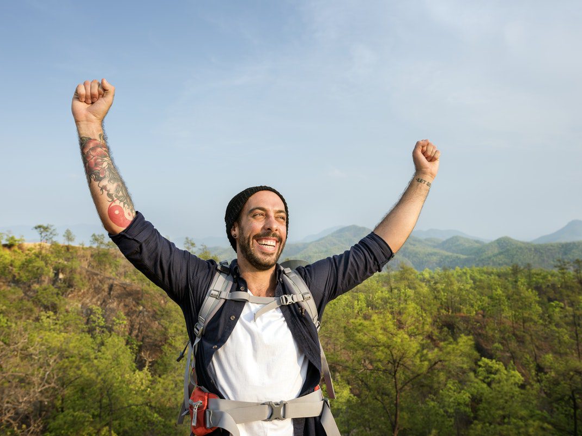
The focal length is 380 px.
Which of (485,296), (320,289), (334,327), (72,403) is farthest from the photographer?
(485,296)

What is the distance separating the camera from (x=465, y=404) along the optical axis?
22.5 meters

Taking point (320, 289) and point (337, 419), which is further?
point (337, 419)

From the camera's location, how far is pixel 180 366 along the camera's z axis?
26.6m

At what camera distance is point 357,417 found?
21651mm

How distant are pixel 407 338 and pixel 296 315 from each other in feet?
66.2

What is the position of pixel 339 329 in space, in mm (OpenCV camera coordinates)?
(3579, 8299, 28499)

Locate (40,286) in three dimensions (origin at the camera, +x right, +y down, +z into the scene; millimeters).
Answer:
(-24849, 6820, 38444)

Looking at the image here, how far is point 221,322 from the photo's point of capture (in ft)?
6.27

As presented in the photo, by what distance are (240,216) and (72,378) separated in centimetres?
2269

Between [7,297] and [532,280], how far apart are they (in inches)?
2183

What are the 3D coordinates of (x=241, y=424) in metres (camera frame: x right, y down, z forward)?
(-0.24, 0.99, 1.85)

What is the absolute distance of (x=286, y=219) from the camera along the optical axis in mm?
2399

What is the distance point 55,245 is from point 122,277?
10784 millimetres

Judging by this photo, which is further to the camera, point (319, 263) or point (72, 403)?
point (72, 403)

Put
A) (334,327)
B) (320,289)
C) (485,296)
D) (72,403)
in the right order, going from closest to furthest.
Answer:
(320,289), (72,403), (334,327), (485,296)

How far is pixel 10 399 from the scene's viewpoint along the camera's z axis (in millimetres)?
12505

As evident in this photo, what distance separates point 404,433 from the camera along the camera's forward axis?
22.9 meters

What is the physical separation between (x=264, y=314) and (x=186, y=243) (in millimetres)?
43719

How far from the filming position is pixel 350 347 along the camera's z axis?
860 inches

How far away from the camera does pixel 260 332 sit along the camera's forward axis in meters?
1.91

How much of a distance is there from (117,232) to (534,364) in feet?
106

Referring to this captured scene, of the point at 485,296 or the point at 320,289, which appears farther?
the point at 485,296
